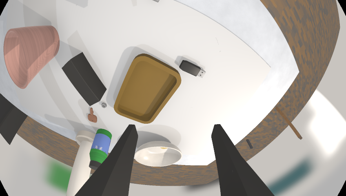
How much approach distance remains between the fingertips and the block?
A) 5.9 cm
B) 9.3 cm
A) 5.9 cm
Based on the wrist camera, what up or down move of the end effector aligns it with the block?
A) up: 2.9 cm
B) down: 2.9 cm
A) up: 2.9 cm
How far from the camera would you say the bowl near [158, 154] is?
A) 52.1 cm
B) 81.7 cm
C) 33.2 cm
C) 33.2 cm
I need to point straight at the bowl. How much left/right, how much up/down?
A) right: 4.8 cm and down: 24.0 cm
B) left: 4.8 cm and down: 24.0 cm
C) right: 4.8 cm and up: 24.0 cm
D) left: 4.8 cm and up: 24.0 cm
B) left: 4.8 cm and down: 24.0 cm
move needed by the fingertips to reach the bottle, gripper frame
A) right: 16.1 cm, down: 12.4 cm and forward: 4.9 cm
B) left: 16.1 cm, up: 12.4 cm and forward: 4.9 cm
C) left: 16.1 cm, down: 12.4 cm and forward: 4.9 cm
D) right: 16.1 cm, up: 12.4 cm and forward: 4.9 cm
C) left: 16.1 cm, down: 12.4 cm and forward: 4.9 cm
